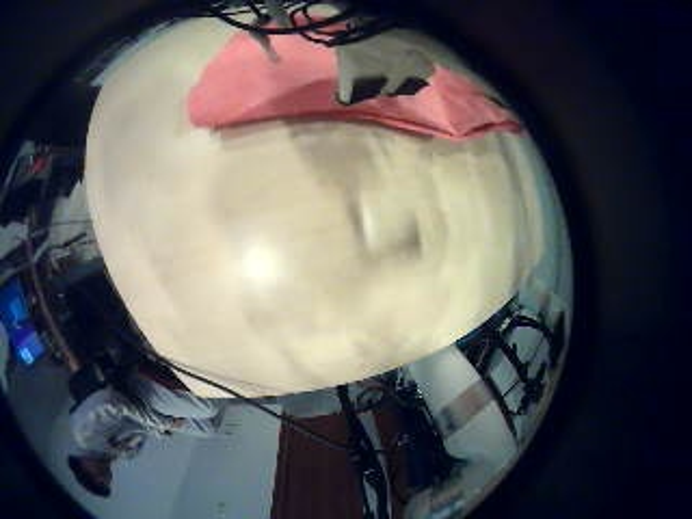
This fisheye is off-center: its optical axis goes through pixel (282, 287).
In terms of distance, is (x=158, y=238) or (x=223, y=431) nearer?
(x=158, y=238)

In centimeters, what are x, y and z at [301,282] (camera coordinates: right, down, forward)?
(1.7, -0.5, 14.1)

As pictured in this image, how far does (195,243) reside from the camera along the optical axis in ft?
0.436

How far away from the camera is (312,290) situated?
0.471ft

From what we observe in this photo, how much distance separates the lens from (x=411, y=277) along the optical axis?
131 millimetres

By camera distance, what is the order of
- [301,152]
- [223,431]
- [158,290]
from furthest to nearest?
[223,431], [158,290], [301,152]

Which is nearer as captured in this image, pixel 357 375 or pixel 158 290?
pixel 158 290

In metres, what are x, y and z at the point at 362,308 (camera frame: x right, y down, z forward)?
(0.078, 0.020, 0.147)

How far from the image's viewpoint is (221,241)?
13.1 centimetres

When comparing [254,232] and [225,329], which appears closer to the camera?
[254,232]

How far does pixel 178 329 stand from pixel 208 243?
0.122 meters

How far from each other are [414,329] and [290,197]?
0.195 meters

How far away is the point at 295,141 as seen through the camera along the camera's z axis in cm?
9.5

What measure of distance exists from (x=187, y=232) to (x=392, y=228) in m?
0.180

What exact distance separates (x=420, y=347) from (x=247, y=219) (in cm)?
25.5

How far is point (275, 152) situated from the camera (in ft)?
0.327

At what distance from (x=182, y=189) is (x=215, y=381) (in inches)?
10.04

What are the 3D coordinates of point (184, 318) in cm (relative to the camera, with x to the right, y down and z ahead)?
(-11.4, 3.7, 17.0)

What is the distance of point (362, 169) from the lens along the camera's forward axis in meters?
0.099

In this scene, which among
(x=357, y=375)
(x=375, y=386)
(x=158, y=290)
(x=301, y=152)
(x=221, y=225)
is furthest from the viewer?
(x=375, y=386)

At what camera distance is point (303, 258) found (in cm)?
13.2

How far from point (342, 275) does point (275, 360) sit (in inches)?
4.90

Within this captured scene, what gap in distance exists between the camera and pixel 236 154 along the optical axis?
101 millimetres
